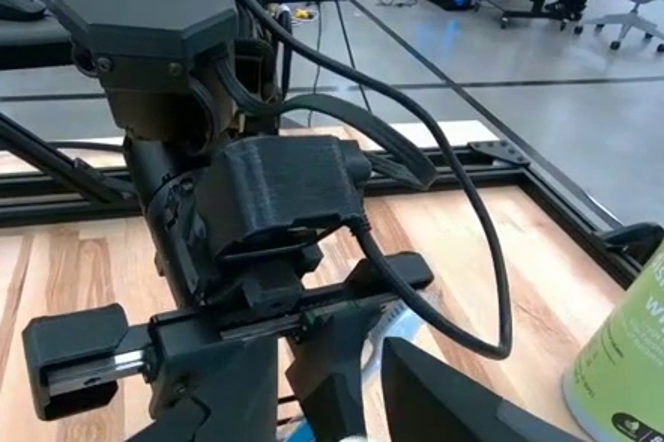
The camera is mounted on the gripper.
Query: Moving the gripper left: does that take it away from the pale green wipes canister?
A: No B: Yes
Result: B
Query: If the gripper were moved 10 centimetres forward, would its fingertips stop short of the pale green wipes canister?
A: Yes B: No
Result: A
